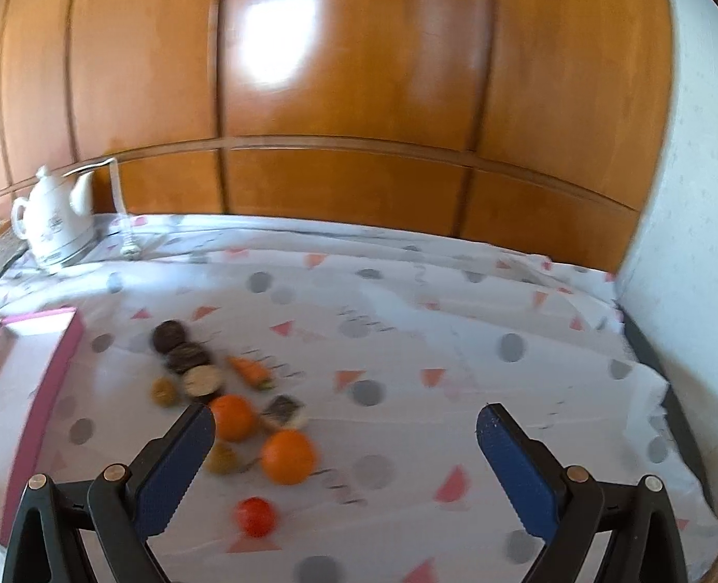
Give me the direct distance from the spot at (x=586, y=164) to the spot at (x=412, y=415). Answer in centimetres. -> 46.8 centimetres
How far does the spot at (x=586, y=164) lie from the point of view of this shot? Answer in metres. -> 0.388 metres
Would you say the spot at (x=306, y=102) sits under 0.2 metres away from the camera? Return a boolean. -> False
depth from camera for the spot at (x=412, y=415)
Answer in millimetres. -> 259 millimetres
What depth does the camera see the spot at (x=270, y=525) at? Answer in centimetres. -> 15.5 centimetres
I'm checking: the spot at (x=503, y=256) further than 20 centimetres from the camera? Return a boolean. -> True
